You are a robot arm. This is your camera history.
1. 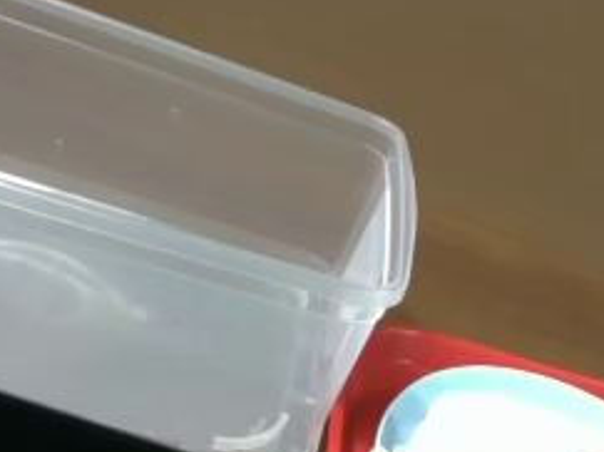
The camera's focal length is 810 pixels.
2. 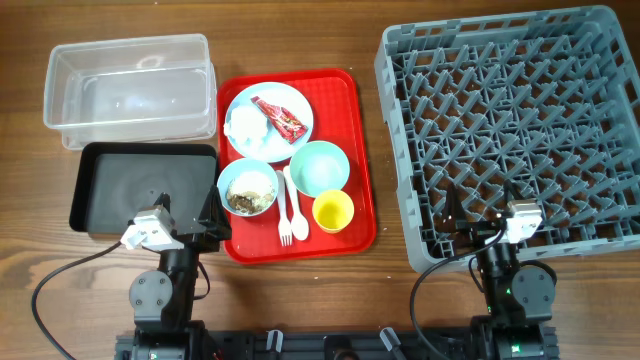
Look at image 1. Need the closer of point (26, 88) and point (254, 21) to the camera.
Point (26, 88).
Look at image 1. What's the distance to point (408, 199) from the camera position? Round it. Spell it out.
Thirty-five centimetres.
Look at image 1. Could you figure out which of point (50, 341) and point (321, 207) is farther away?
Point (321, 207).
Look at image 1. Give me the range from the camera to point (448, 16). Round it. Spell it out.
Fifty-five centimetres.
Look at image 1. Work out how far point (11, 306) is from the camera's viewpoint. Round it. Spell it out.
Thirty-two centimetres.
